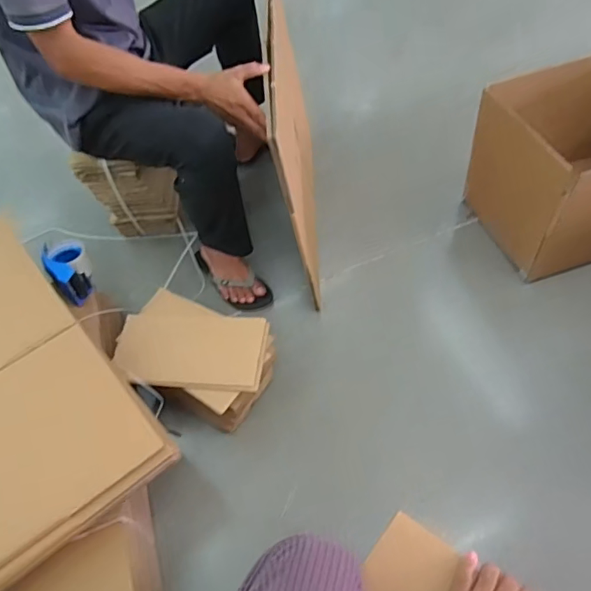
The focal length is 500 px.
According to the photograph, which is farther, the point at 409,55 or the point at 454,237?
the point at 409,55

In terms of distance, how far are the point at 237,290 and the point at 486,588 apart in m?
0.799

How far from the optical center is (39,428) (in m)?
0.829

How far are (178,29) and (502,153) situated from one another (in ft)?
2.427

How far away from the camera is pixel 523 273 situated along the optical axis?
3.707 ft

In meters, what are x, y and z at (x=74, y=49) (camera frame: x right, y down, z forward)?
(-0.368, -0.405, 0.885)

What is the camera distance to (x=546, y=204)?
39.79 inches

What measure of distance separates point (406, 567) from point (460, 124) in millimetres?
1665

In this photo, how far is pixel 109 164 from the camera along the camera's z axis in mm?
1145

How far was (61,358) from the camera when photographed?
2.928 feet

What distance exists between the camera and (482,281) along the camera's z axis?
3.921 feet

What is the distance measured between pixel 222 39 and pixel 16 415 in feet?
3.263

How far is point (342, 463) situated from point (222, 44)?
1043mm

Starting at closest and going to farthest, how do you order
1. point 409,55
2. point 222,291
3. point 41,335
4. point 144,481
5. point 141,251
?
point 144,481 < point 41,335 < point 222,291 < point 141,251 < point 409,55

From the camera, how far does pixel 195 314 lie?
1.037m

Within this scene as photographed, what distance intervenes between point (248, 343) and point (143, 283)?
0.434m

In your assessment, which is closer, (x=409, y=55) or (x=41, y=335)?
(x=41, y=335)

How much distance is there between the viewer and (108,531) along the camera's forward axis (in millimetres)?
796

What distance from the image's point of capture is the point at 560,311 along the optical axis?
1104 millimetres

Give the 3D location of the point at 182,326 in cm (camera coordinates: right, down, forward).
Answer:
(-23.0, 6.8, 102.4)

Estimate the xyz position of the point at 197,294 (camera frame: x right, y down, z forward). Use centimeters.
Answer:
(-23.8, 0.2, 123.0)

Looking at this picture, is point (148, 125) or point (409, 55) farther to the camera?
point (409, 55)

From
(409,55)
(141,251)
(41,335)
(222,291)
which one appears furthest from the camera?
(409,55)
